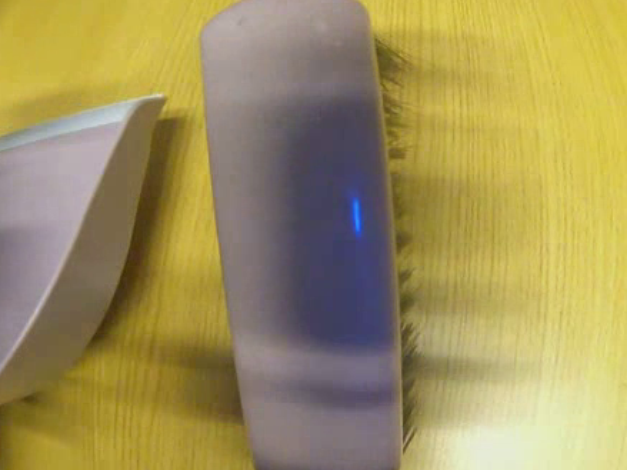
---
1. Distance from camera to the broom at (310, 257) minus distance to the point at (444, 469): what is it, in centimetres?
That's about -6.8 centimeters.
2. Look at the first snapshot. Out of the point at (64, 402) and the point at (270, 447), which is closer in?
The point at (270, 447) is in front.
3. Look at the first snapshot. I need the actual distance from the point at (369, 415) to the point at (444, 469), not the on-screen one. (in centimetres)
They're about 9.8 centimeters apart.
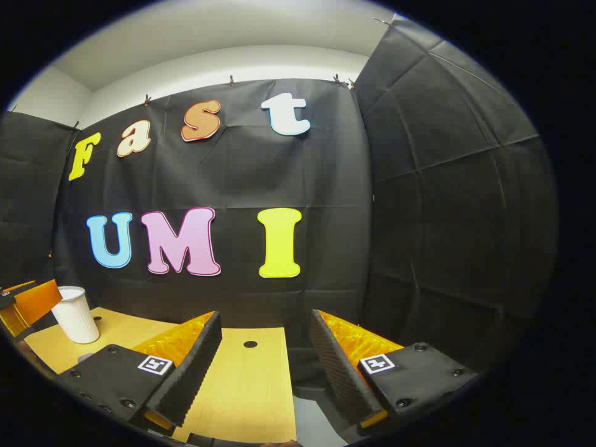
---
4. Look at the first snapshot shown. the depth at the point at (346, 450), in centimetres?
It's 8.1 centimeters away.
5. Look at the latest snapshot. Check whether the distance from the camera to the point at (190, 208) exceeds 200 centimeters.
no
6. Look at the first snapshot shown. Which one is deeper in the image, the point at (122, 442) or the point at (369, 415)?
Farther: the point at (122, 442)
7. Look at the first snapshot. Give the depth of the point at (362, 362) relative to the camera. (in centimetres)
8.2 centimeters, roughly.
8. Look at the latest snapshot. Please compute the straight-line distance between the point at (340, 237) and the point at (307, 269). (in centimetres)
Approximately 23.6 centimeters.
